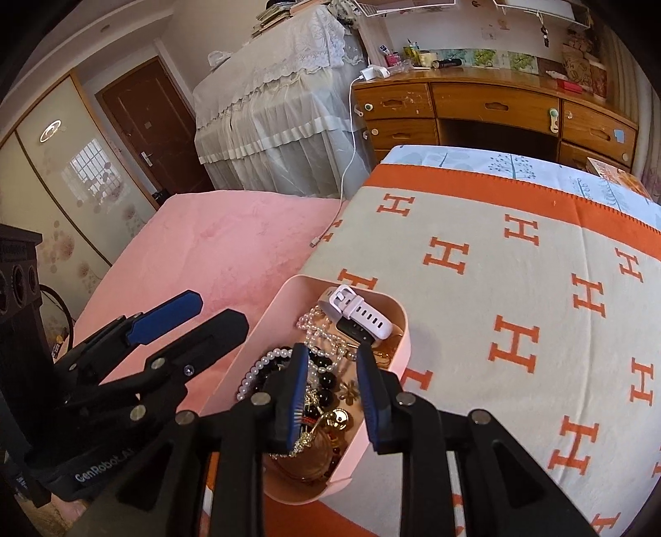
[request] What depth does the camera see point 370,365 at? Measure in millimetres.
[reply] 101mm
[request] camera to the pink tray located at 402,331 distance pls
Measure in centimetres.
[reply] 18.4cm
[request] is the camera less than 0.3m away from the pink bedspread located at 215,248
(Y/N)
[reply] N
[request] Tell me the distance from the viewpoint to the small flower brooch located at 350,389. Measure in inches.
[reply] 8.0in
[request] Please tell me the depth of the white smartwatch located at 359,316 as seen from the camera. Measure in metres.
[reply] 0.187m
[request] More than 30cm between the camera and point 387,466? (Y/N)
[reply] N
